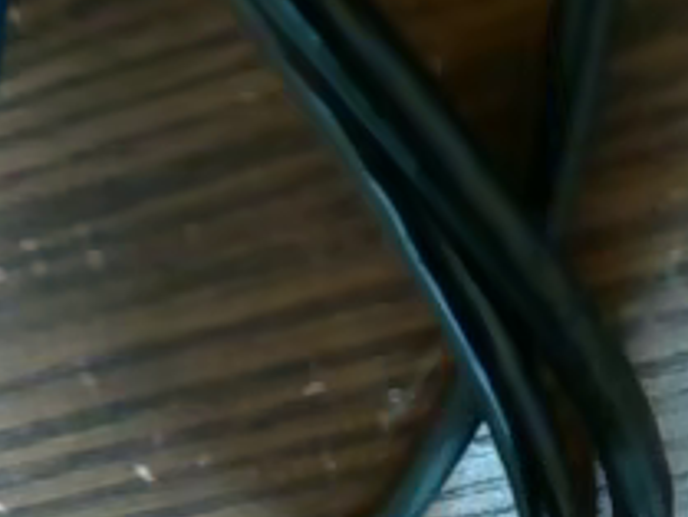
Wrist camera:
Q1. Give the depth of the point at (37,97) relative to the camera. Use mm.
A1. 76 millimeters

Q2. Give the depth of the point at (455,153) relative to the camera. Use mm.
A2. 68 millimeters

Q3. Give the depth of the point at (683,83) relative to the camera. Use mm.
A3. 67 millimeters

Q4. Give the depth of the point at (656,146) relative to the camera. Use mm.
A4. 70 millimeters

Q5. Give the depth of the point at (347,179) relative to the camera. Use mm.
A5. 75 millimeters

